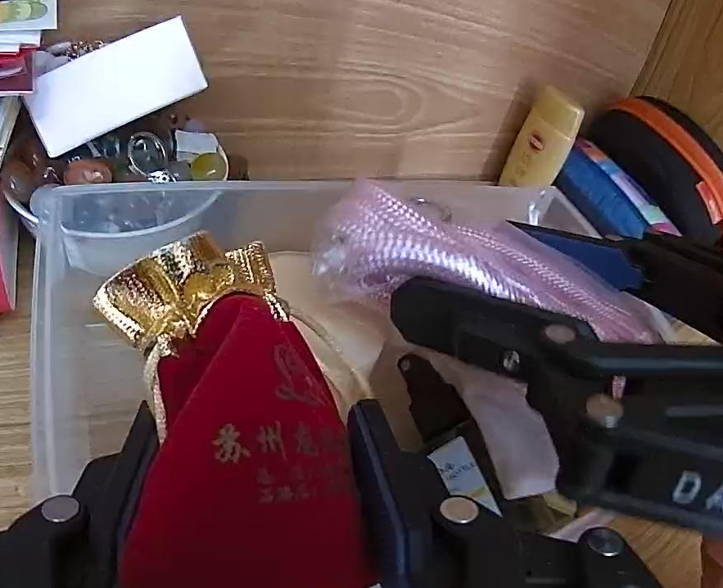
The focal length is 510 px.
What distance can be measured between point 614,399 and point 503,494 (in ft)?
0.306

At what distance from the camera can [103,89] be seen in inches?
6.51

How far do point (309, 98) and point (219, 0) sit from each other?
8.7cm

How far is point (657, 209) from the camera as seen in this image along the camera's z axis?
1.154 feet

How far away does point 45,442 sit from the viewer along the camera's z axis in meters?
0.094

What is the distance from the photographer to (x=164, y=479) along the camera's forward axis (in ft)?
0.250

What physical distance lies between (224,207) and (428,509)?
0.143 meters

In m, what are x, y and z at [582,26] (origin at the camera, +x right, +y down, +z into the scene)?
(0.194, -0.215, 0.348)

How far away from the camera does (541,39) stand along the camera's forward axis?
342 mm

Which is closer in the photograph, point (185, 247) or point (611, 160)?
point (185, 247)

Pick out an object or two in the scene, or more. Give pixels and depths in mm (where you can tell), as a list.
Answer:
- red velvet pouch (249,479): 81 mm
- clear plastic bin (69,413)

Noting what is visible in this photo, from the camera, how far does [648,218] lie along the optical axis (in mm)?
338

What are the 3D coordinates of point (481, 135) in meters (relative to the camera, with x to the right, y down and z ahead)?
(0.102, -0.127, 0.391)

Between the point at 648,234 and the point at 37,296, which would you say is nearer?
the point at 37,296

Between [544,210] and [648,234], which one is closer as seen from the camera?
[648,234]

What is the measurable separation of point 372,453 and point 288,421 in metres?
0.019

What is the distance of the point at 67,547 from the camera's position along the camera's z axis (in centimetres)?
6.2

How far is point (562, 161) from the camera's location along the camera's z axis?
0.368m
